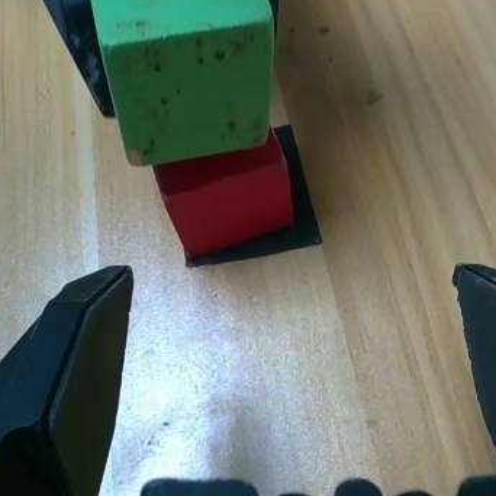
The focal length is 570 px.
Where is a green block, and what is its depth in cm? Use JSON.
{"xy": [182, 10], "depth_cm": 12.8}
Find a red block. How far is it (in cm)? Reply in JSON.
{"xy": [228, 199], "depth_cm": 17.3}
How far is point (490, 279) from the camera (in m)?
0.108
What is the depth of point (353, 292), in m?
0.184
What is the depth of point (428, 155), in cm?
20.5
